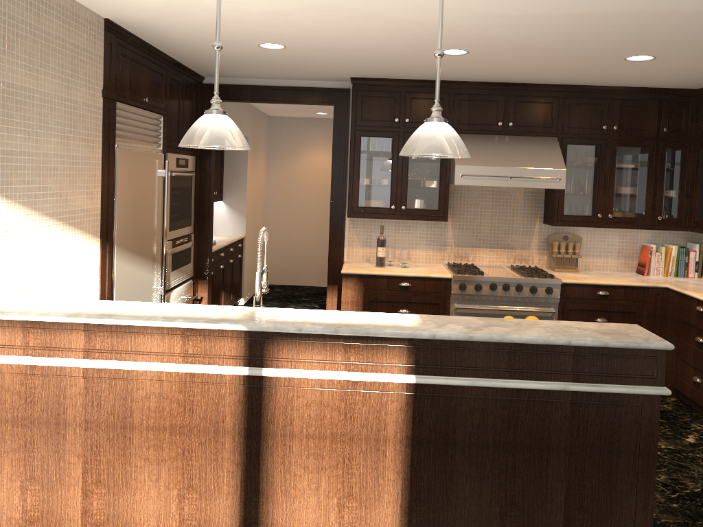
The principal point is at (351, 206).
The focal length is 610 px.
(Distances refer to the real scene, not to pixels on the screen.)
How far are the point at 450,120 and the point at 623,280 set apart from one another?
6.66 feet

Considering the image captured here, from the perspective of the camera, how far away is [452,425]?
8.12ft

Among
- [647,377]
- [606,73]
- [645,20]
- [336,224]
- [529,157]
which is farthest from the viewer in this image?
[336,224]

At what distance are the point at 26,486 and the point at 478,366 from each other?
196cm

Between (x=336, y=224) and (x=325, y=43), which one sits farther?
(x=336, y=224)

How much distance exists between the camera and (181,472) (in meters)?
2.52

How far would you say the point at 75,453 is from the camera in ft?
8.30

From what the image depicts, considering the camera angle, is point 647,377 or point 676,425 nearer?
point 647,377

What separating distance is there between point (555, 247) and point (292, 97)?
281 cm

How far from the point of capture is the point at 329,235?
577 centimetres

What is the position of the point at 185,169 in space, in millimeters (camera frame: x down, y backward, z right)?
(-316, -5261, -1445)

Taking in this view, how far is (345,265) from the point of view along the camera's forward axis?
17.8 ft

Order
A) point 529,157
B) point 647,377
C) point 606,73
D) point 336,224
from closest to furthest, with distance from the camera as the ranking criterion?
point 647,377 < point 606,73 < point 529,157 < point 336,224

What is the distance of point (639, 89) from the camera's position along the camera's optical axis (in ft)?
17.5

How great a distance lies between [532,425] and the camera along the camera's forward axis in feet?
8.10

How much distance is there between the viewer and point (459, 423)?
2475 mm

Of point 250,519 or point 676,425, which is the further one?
point 676,425

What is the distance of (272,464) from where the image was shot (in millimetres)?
2507

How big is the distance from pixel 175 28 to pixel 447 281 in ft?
9.63

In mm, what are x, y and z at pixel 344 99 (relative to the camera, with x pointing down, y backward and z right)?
(-1002, -5705, -61)

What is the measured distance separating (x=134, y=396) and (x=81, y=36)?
1.99 metres

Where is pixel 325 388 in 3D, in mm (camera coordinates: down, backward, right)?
(743, -2475, -108)

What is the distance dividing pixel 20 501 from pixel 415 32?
10.2ft
